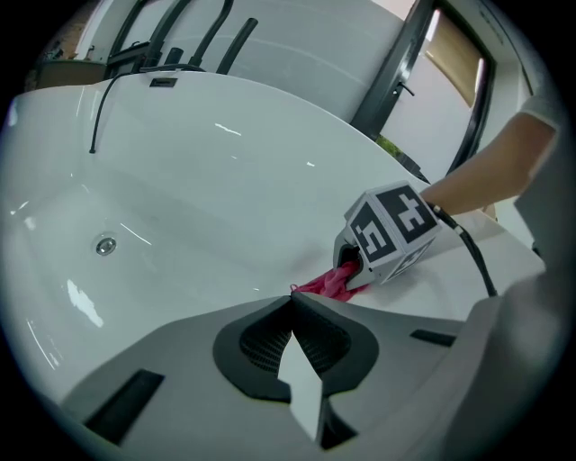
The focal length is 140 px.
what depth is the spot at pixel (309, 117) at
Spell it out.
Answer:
twenty-one centimetres
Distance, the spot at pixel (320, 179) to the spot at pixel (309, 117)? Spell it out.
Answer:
twelve centimetres
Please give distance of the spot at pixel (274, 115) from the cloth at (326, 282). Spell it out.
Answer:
thirty-two centimetres
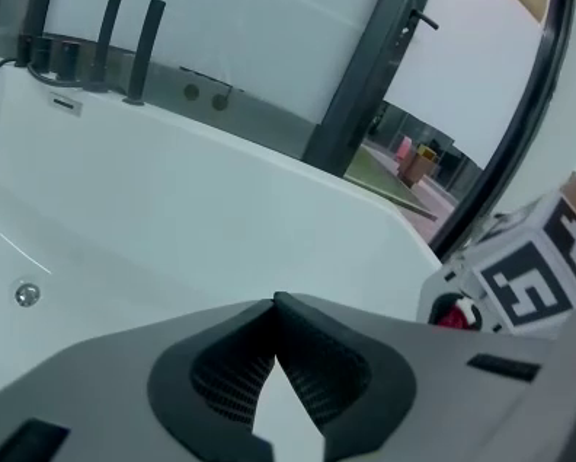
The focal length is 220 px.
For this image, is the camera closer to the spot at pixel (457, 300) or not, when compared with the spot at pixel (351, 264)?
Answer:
yes
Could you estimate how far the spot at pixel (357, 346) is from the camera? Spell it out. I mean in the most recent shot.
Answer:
seven centimetres
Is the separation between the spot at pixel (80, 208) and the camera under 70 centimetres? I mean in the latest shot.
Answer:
yes
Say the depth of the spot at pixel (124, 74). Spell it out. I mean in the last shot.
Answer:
sixty-one centimetres
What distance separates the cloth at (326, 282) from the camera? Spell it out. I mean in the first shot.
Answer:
twenty-three centimetres
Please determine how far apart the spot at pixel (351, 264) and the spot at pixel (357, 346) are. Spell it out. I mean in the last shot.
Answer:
thirty-seven centimetres
